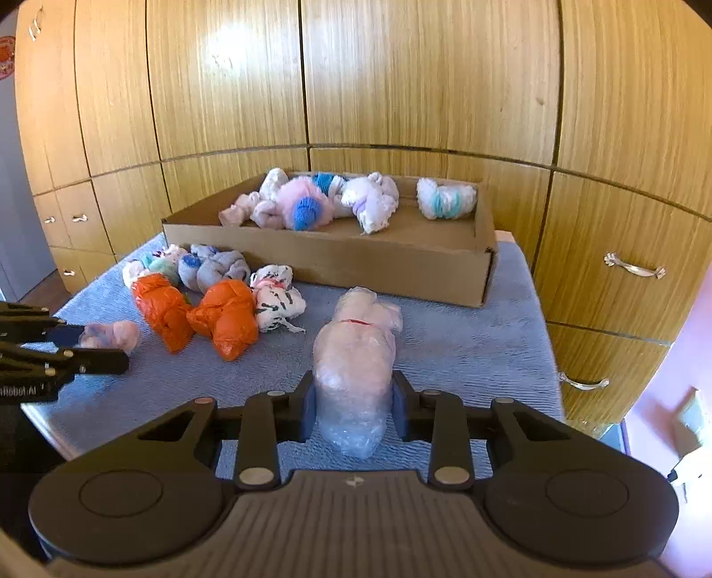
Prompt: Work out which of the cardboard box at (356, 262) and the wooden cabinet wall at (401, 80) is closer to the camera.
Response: The cardboard box.

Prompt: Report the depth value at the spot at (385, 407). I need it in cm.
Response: It's 11.4 centimeters away.

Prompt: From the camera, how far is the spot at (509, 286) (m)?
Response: It's 0.236 meters away.

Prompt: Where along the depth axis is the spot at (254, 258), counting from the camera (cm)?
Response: 24.7 centimeters.

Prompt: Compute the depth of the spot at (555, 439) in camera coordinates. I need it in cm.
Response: Looks like 6.7 centimeters.

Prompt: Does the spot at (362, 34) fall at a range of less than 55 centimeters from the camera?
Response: yes

